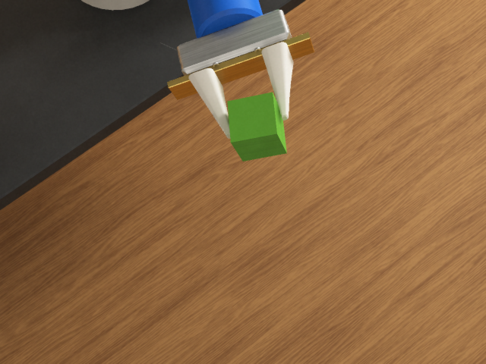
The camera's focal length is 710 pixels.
> How far is the point at 254,54 away from the point at 118,8 in mm? Leave out the unit.
353
> What's the camera depth reading for the block at 257,127 in mm? Leave out the unit.
506
> In three-dimensional space, how far apart are the point at 295,75 and the block at 257,127 in mm? Leave out the unit.
1249
